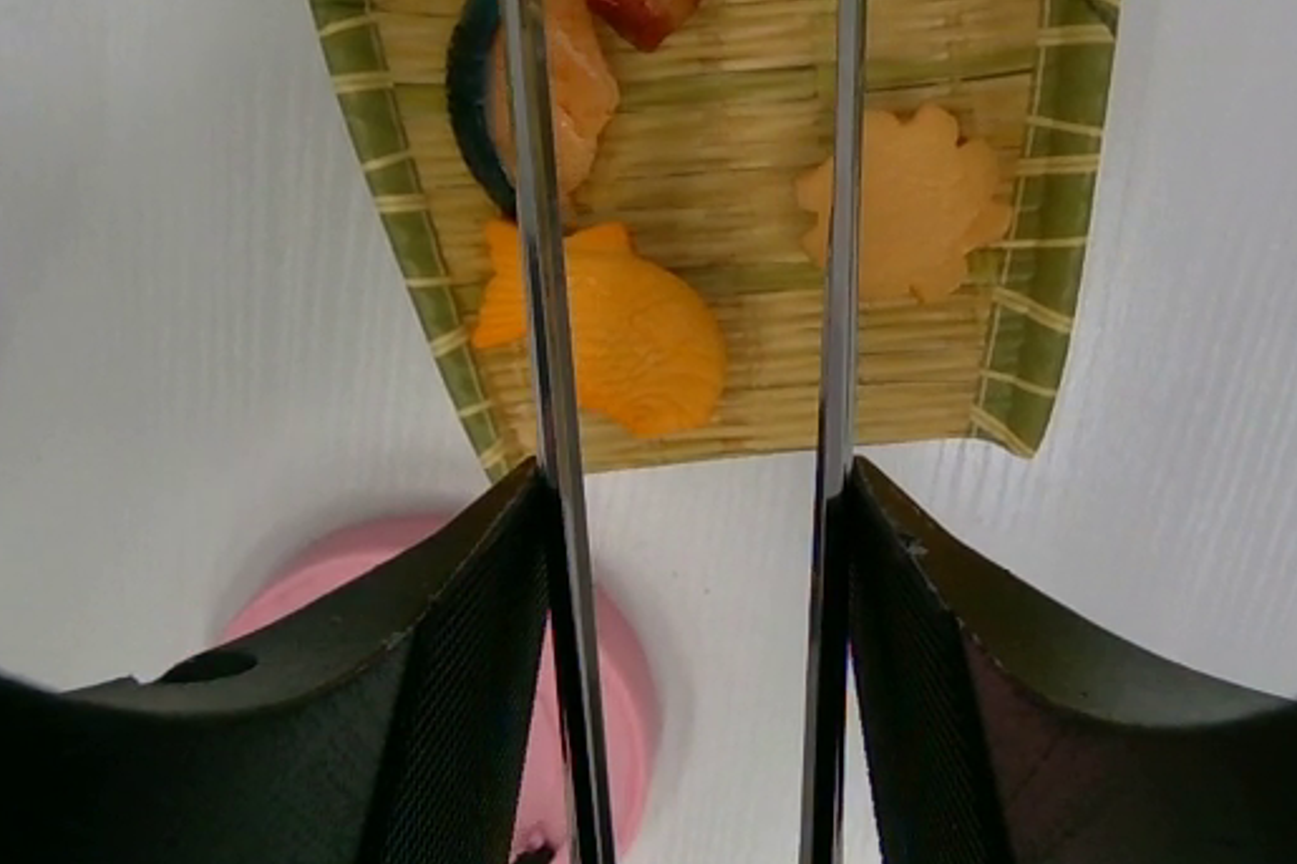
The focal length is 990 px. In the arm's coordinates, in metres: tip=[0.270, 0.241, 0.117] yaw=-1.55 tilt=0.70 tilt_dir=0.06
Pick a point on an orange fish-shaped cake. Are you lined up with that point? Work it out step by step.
Orange fish-shaped cake: pixel (648, 341)
Going straight down, the gripper lands at: (706, 379)
Offset right in the image ≈ -0.012 m
Offset up in the image ≈ 0.008 m
Image right, in the arm's axes = (cos(yaw), sin(yaw)) = (cos(-1.55), sin(-1.55)) = (0.021, -1.000)
Image up, in the arm's axes = (-sin(yaw), cos(yaw)) = (1.000, 0.021)
Move = offset right × image right + offset up × image up = -0.012 × (0.021, -1.000) + 0.008 × (1.000, 0.021) = (0.008, 0.012) m
New position = tip + move = (0.270, 0.241) + (0.008, 0.012) = (0.278, 0.253) m
Distance to move = √(0.008² + 0.012²) = 0.014 m
Lined up (within 0.02 m)? 0.014 < 0.02, so yes
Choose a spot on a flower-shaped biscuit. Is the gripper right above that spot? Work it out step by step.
Flower-shaped biscuit: pixel (933, 212)
Going straight down, the gripper lands at: (706, 379)
Offset right in the image ≈ 0.048 m
Offset up in the image ≈ 0.036 m
Image right, in the arm's axes = (cos(yaw), sin(yaw)) = (cos(-1.55), sin(-1.55)) = (0.021, -1.000)
Image up, in the arm's axes = (-sin(yaw), cos(yaw)) = (1.000, 0.021)
Move = offset right × image right + offset up × image up = 0.048 × (0.021, -1.000) + 0.036 × (1.000, 0.021) = (0.037, -0.047) m
New position = tip + move = (0.270, 0.241) + (0.037, -0.047) = (0.307, 0.194) m
Distance to move = √(0.037² + (-0.047)²) = 0.060 m
Lined up (within 0.02 m)? 0.060 ≥ 0.02, so no
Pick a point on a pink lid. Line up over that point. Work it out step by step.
Pink lid: pixel (351, 552)
Going straight down, the gripper lands at: (706, 379)
Offset right in the image ≈ -0.090 m
Offset up in the image ≈ -0.052 m
Image right, in the arm's axes = (cos(yaw), sin(yaw)) = (cos(-1.55), sin(-1.55)) = (0.021, -1.000)
Image up, in the arm's axes = (-sin(yaw), cos(yaw)) = (1.000, 0.021)
Move = offset right × image right + offset up × image up = -0.090 × (0.021, -1.000) + (-0.052) × (1.000, 0.021) = (-0.054, 0.089) m
New position = tip + move = (0.270, 0.241) + (-0.054, 0.089) = (0.216, 0.330) m
Distance to move = √((-0.054)² + 0.089²) = 0.104 m
Lined up already (within 0.02 m)? 0.104 ≥ 0.02, so no
